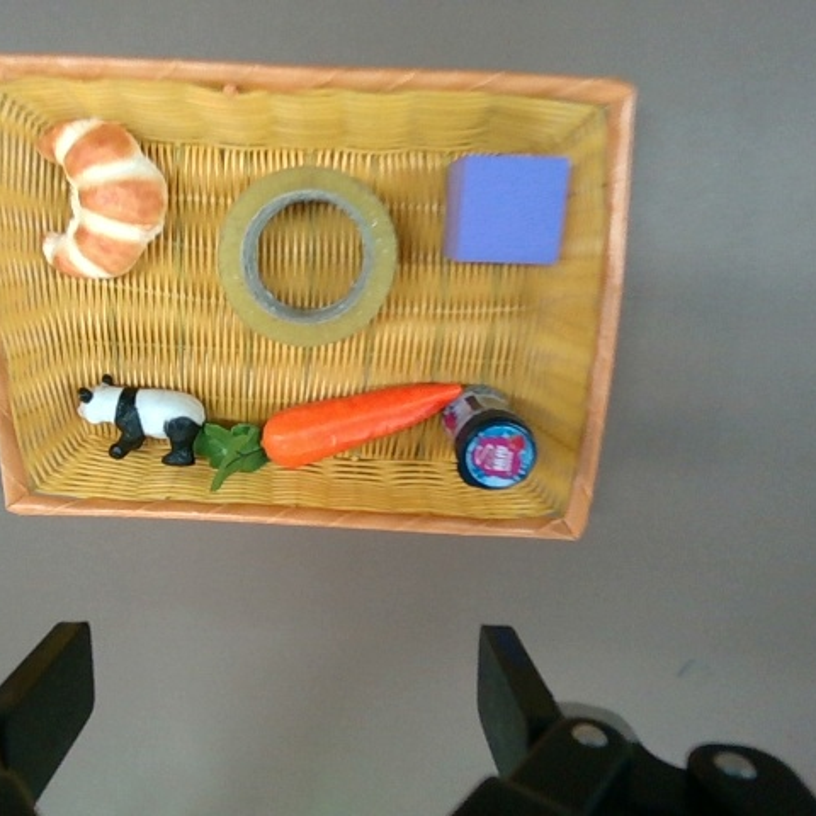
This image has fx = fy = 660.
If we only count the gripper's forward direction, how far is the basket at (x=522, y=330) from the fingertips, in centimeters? 30.7 cm or so.
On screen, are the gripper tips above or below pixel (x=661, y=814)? In the picture, the gripper tips are above pixel (x=661, y=814).
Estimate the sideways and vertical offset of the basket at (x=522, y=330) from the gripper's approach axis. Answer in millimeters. Move 147 mm right and 95 mm up.
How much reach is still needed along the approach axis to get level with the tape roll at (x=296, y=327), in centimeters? 26.6 cm or so.
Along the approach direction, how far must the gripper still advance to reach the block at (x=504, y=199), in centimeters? About 23.7 cm, forward only.
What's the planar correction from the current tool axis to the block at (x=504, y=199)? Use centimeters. Shift 11.4 cm right and 16.9 cm up.
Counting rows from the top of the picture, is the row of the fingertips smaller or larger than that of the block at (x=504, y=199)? The row number is larger for the fingertips.
